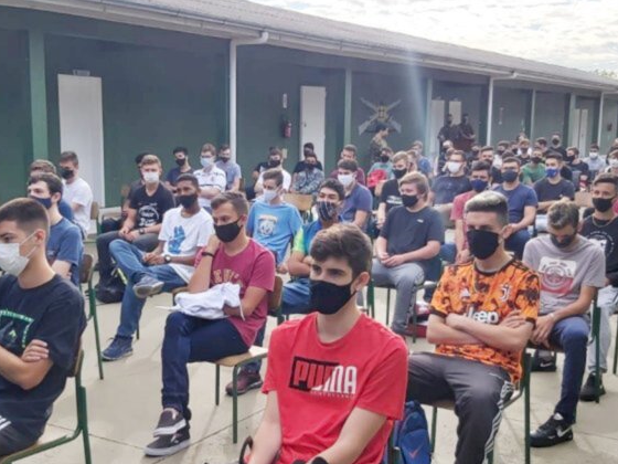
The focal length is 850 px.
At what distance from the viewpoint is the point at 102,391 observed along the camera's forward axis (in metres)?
5.71

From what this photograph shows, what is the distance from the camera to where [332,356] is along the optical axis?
9.68 ft

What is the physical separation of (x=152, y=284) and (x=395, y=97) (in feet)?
54.5

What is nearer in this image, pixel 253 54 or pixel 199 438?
pixel 199 438

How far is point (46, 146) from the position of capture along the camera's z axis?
11.3 metres

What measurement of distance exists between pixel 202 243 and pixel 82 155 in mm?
7202

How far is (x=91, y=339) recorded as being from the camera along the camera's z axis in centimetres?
709

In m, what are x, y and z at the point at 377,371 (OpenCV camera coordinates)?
(0.23, 0.47, 2.84)

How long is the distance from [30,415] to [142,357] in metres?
3.23

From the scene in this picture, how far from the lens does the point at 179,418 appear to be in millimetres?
4736

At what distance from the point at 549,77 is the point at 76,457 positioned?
23.2 metres

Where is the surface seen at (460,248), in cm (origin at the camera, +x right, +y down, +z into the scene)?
(129, 14, 730)

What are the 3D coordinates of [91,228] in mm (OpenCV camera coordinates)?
(-3288, -57, 12827)

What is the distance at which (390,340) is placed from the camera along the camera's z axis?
2930 mm

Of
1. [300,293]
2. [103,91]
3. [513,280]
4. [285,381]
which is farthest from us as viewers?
[103,91]

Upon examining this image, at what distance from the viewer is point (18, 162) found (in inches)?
503

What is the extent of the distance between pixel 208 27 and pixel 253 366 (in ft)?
27.4

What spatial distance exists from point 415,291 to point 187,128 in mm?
9558

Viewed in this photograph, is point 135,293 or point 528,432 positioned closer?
point 528,432

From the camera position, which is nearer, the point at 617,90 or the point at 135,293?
the point at 135,293

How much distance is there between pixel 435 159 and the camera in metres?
23.1

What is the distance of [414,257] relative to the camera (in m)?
7.13

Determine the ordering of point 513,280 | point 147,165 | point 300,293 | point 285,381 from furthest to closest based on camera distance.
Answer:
point 147,165 → point 300,293 → point 513,280 → point 285,381
